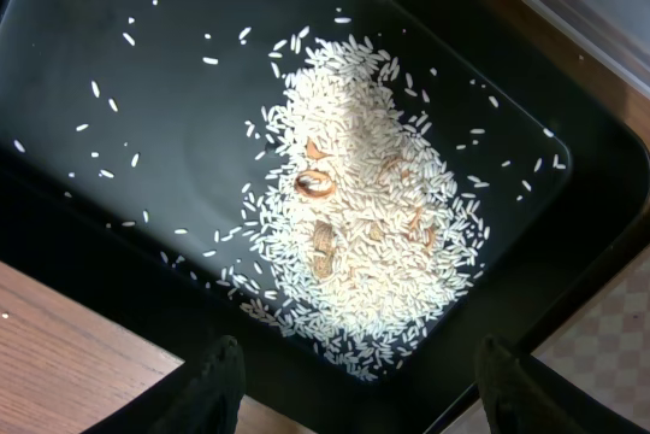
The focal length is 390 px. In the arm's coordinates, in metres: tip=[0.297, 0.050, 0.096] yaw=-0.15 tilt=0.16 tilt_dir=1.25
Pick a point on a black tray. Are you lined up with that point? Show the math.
Black tray: at (31, 229)
Spot straight below the gripper: (350, 227)
Error right in the picture ~ -0.143 m
Error up in the picture ~ 0.003 m
Picture right, in the arm's axes = (cos(yaw), sin(yaw)) = (cos(-0.15), sin(-0.15)) = (0.989, -0.149)
Picture up, in the arm's axes = (-sin(yaw), cos(yaw)) = (0.149, 0.989)
Move = error right * picture right + error up * picture up = -0.143 * (0.989, -0.149) + 0.003 * (0.149, 0.989) = (-0.141, 0.024) m
New position = tip + move = (0.297, 0.050) + (-0.141, 0.024) = (0.156, 0.074) m
Length of the move = sqrt((-0.141)**2 + 0.024**2) = 0.143 m
Lined up (within 0.02 m)? 0.143 >= 0.02, so no
